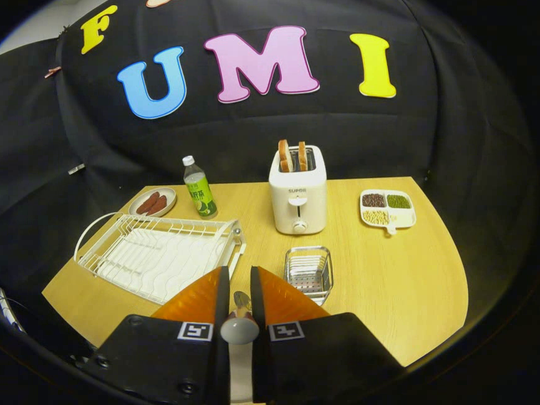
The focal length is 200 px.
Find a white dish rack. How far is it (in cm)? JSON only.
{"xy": [159, 255], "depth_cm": 46.6}
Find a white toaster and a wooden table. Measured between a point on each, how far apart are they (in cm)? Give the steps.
White toaster: at (298, 191), depth: about 38.7 cm
Wooden table: at (400, 280), depth: about 26.7 cm
Offset across the image: about 28.0 cm
Depth offset = 38.7 - 26.7 = 12.0 cm
Distance = sqrt(offset across the image^2 + depth offset^2) = sqrt(28.0^2 + 12.0^2) = 30.5 cm
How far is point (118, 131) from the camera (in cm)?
77.6
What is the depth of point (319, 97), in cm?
58.6
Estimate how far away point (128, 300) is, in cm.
34.7
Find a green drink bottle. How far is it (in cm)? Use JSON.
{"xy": [199, 188], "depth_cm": 52.7}
